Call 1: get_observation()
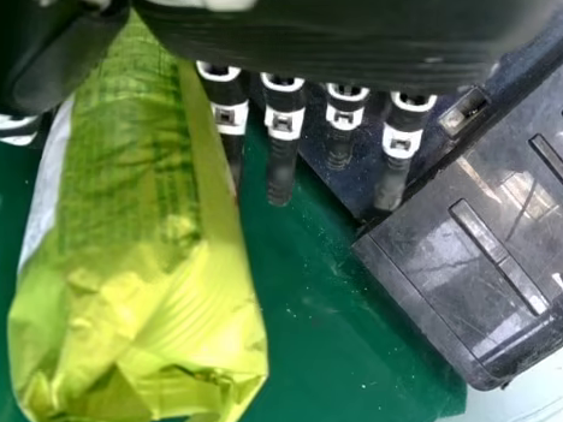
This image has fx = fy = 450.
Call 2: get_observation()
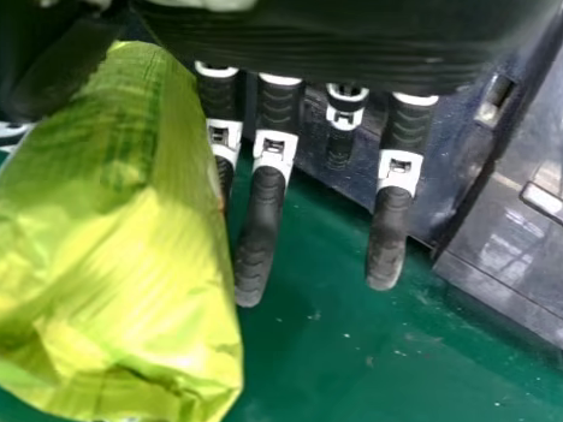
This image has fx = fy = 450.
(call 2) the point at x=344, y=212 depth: 24.1 centimetres.
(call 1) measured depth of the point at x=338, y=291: 20.9 centimetres.
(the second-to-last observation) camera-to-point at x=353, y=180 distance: 24.1 centimetres.
